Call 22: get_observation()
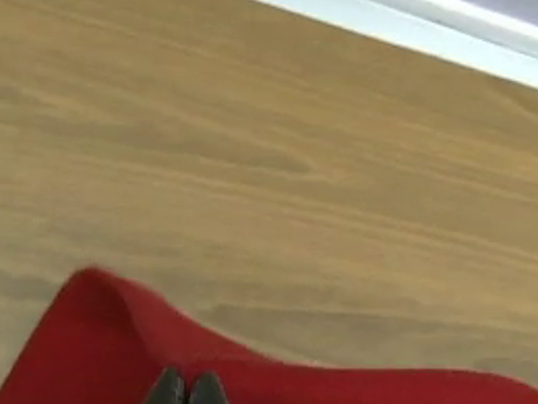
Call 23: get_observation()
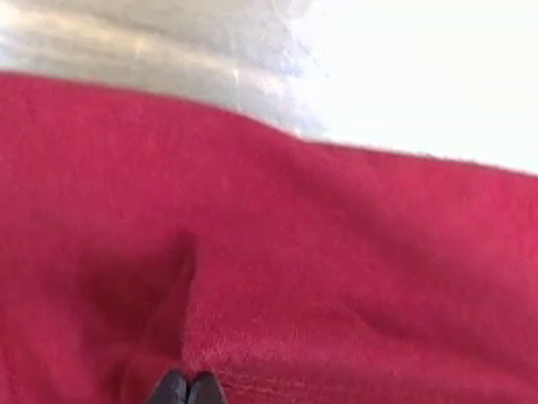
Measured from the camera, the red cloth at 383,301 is one hundred ninety millimetres away.
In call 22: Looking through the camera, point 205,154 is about three hundred forty-five millimetres away.
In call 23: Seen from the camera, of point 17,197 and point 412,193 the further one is point 412,193.
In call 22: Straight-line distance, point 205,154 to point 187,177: thirteen millimetres.
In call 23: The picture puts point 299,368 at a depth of one hundred eighty-one millimetres.
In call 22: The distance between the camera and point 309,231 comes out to three hundred forty-eight millimetres.
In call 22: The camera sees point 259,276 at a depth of three hundred thirty-six millimetres.
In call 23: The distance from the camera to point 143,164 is one hundred sixty-seven millimetres.
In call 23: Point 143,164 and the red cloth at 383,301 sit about sixty-five millimetres from each other.
